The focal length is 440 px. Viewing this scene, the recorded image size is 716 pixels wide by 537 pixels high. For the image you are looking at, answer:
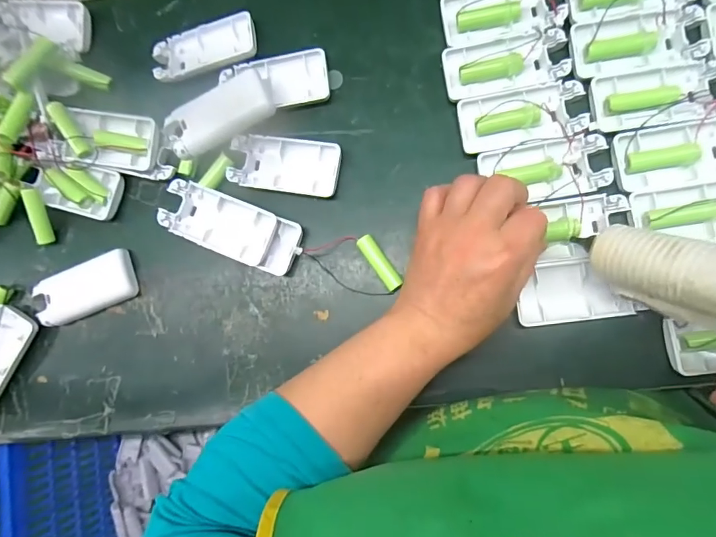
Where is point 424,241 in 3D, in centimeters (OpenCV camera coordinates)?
(4.6, -1.9, 30.7)

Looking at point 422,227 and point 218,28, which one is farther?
point 218,28

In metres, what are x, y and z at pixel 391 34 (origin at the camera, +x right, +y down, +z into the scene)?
(0.028, -0.199, 0.376)

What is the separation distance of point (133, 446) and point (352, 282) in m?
0.91

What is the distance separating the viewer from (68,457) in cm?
85.8

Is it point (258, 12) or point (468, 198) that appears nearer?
point (468, 198)

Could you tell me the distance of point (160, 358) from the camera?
380 mm

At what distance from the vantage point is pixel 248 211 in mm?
362

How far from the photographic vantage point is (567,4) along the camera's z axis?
0.35 m

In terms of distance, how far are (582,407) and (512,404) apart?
0.04m

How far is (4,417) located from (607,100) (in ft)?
1.87

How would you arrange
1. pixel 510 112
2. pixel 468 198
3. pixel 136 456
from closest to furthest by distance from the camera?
pixel 468 198, pixel 510 112, pixel 136 456

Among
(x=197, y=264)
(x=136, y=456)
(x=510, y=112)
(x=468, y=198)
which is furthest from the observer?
(x=136, y=456)

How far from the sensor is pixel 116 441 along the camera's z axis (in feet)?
3.23

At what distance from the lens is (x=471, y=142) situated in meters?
0.35

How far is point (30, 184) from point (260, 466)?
0.32 meters

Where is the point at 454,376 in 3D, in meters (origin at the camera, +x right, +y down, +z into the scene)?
(0.077, 0.087, 0.354)

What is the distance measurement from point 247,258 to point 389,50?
212 mm

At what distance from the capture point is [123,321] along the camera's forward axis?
0.39m

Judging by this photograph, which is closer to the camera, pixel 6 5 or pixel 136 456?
pixel 6 5

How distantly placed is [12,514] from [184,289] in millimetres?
691

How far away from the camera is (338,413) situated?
0.953ft

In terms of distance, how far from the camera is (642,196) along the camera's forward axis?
328 mm
